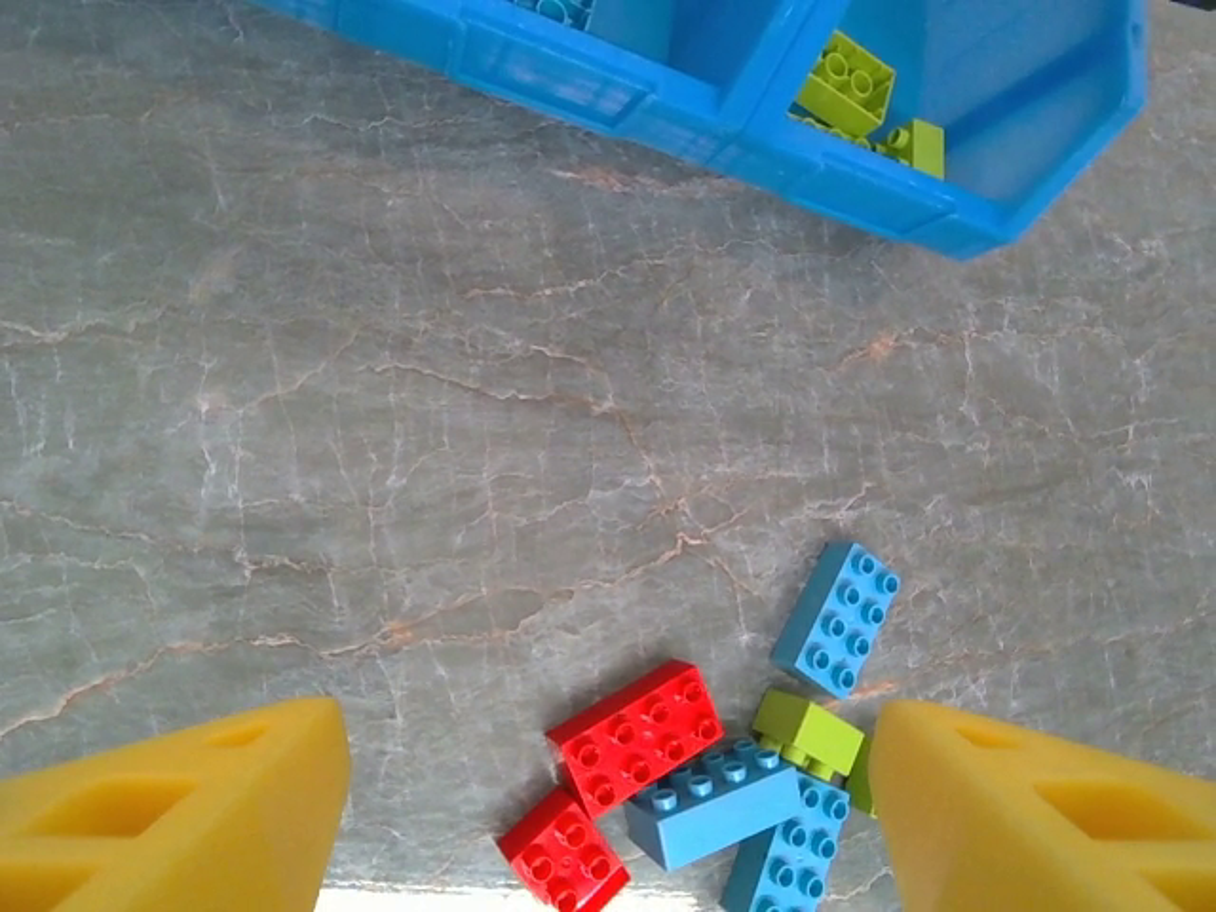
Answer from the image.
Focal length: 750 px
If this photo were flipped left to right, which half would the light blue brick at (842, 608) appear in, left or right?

Left.

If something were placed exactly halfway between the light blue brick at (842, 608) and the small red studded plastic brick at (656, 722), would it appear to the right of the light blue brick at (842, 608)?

No.

